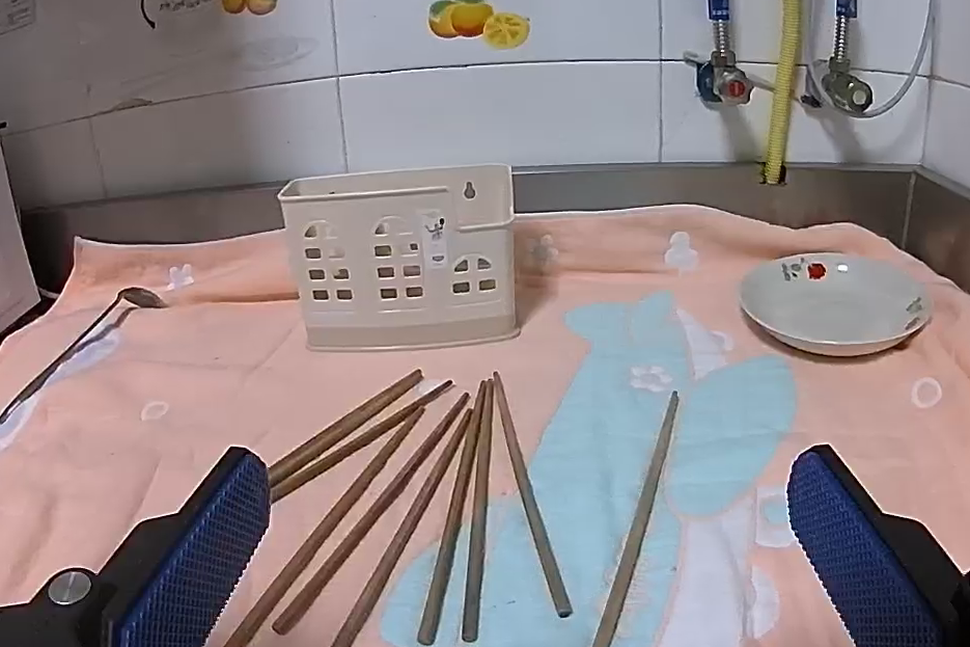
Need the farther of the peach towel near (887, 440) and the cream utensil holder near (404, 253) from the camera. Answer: the cream utensil holder
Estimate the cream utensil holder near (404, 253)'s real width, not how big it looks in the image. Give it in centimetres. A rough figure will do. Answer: 19 centimetres
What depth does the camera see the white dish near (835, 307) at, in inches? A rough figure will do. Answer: 22 inches
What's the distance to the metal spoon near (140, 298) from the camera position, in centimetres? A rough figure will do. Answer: 60 centimetres
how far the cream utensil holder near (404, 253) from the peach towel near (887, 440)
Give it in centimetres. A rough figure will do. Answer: 40 centimetres
